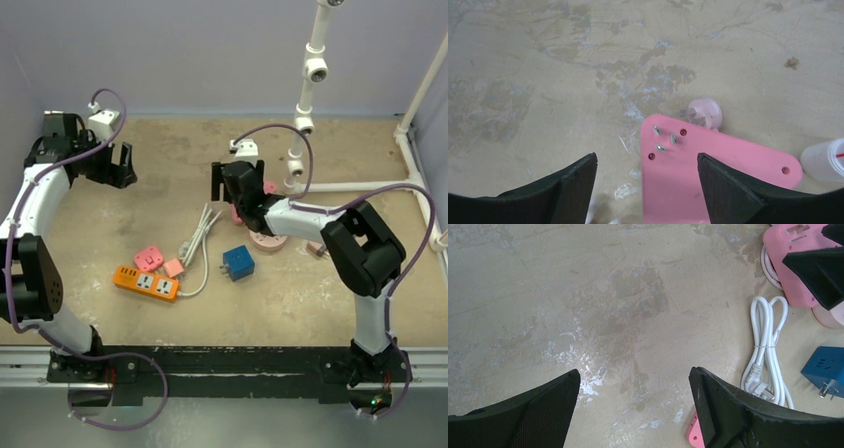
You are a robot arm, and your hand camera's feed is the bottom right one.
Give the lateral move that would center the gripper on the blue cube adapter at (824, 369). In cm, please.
Approximately 28.4 centimeters to the right.
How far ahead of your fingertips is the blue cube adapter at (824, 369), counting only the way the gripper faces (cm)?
Approximately 9.0 centimeters.
